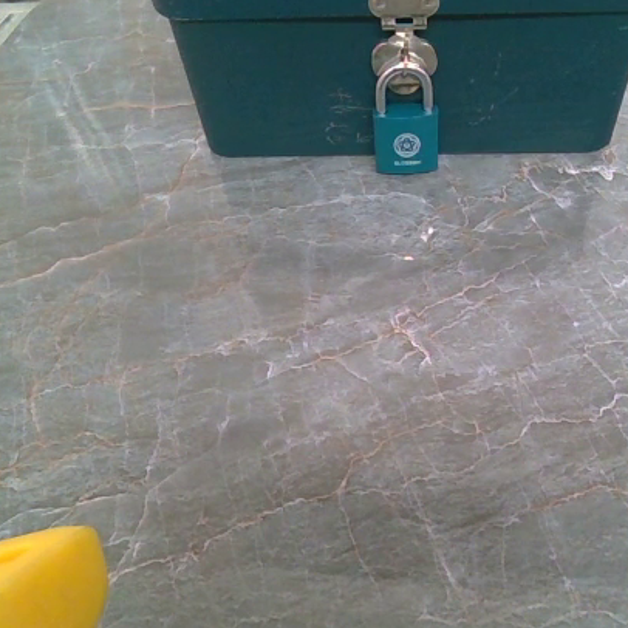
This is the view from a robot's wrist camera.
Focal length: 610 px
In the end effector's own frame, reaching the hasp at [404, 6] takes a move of 0 cm to the right, 8 cm up and 15 cm forward.
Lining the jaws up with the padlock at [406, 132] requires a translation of 0 cm to the right and 4 cm up.
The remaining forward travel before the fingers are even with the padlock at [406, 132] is 17 cm.
